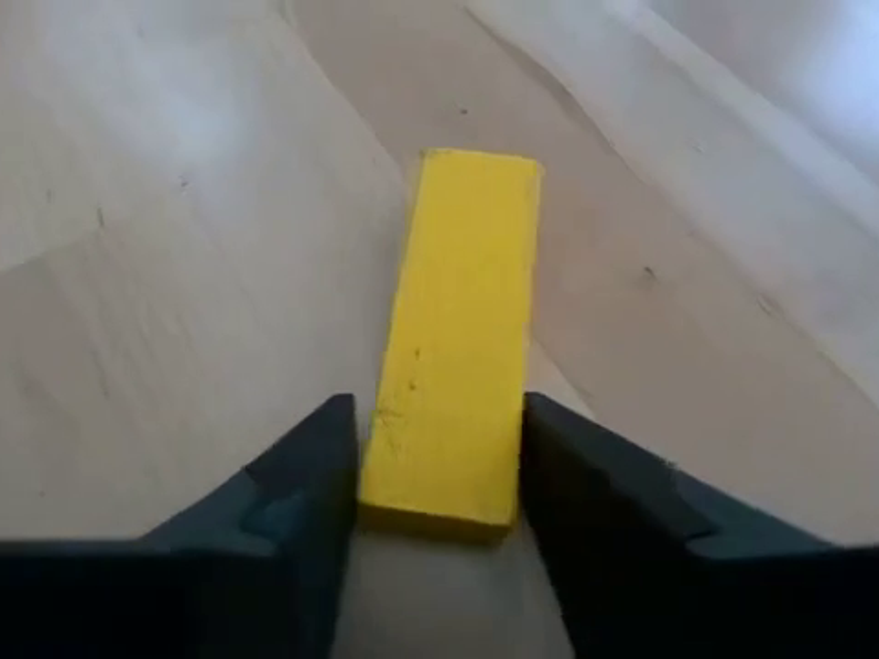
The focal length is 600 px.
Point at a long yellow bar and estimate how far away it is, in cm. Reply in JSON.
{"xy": [458, 313], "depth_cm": 10.4}
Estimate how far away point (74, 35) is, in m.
0.17
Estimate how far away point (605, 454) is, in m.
0.08
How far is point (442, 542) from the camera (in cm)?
10.1
